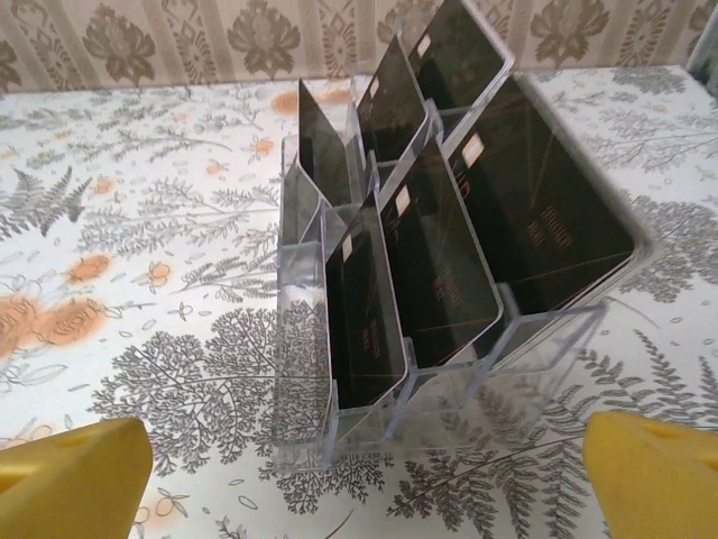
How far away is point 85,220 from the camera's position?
11.35 inches

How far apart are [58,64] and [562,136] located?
0.499 meters

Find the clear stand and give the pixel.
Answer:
(332, 425)

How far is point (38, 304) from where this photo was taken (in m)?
0.243

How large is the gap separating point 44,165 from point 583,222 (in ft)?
1.245

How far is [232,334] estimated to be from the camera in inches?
8.82

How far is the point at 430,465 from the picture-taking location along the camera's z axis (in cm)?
17.7

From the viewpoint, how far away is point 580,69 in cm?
42.4

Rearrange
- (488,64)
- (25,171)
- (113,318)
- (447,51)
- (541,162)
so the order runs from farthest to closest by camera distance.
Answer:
(25,171) > (113,318) > (447,51) > (488,64) > (541,162)

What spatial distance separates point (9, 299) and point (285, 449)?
0.189 m

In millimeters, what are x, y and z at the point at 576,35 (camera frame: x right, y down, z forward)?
(197, -215, 399)

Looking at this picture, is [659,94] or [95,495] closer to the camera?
[95,495]

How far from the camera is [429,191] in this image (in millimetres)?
160

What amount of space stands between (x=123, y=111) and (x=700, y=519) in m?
0.444

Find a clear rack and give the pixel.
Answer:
[303,393]

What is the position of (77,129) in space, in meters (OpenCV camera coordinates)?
(-0.239, -0.117, 0.364)

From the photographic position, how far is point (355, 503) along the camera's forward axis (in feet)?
0.555

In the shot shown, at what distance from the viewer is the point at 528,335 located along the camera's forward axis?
4.47 inches
